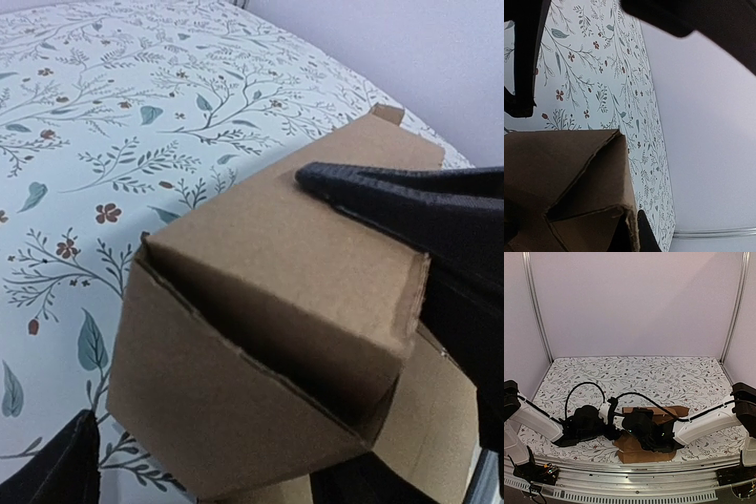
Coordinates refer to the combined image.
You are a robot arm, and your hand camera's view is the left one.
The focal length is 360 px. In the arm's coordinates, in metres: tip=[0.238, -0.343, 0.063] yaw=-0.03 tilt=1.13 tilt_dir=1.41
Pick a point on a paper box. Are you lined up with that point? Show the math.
Paper box: pixel (292, 273)
Where the gripper would land, going straight down: (206, 431)
Offset right in the picture ~ -0.002 m
Offset up in the picture ~ 0.014 m
Picture right, in the arm's axes = (cos(yaw), sin(yaw)) = (cos(-0.03), sin(-0.03)) = (1.000, -0.030)
Picture up, in the arm's axes = (-sin(yaw), cos(yaw)) = (0.030, 1.000)
Move = offset right * picture right + offset up * picture up = -0.002 * (1.000, -0.030) + 0.014 * (0.030, 1.000) = (-0.002, 0.014) m
Target = tip + move = (0.238, -0.343) + (-0.002, 0.014) = (0.236, -0.329) m
Distance to move = sqrt((-0.002)**2 + 0.014**2) = 0.014 m
Lined up (within 0.02 m)? 0.014 < 0.02, so yes
